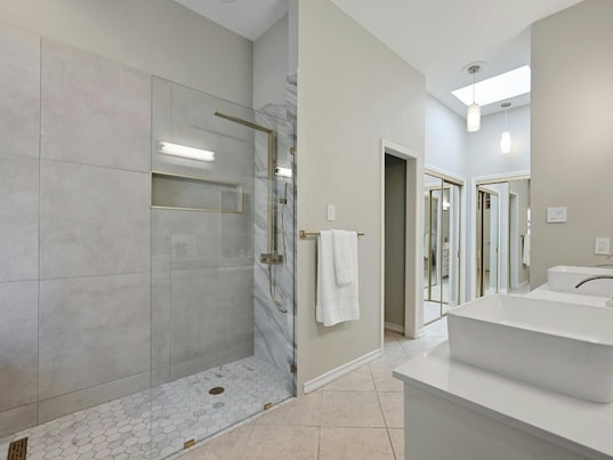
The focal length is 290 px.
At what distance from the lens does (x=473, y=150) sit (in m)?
4.05

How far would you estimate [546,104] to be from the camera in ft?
7.11

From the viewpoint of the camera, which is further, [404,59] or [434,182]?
[434,182]

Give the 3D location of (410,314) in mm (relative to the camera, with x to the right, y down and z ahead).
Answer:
(1150, 927, 3124)

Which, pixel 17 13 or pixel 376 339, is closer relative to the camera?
pixel 17 13

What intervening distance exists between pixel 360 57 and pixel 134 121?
185cm

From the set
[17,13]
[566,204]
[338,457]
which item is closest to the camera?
[338,457]

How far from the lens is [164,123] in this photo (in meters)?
1.98

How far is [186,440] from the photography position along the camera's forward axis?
1.64 meters

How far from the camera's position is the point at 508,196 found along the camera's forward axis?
390 centimetres

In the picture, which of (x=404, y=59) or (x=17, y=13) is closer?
(x=17, y=13)

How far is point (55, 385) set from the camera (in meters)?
1.84

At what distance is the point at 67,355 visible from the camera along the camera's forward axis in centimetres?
188

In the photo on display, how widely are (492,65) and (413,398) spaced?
11.1 ft

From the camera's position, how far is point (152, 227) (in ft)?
6.57

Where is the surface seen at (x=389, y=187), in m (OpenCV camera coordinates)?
(0.99, -0.49, 3.38)

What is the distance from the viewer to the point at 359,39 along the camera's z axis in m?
2.47

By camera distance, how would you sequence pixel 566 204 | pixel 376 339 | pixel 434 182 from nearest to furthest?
pixel 566 204 < pixel 376 339 < pixel 434 182

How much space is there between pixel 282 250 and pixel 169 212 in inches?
32.4

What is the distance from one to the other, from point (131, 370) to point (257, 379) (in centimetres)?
88

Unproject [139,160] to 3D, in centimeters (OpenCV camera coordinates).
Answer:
(-116, -49, 212)

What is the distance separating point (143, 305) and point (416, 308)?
256 cm

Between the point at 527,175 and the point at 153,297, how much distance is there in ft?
13.9
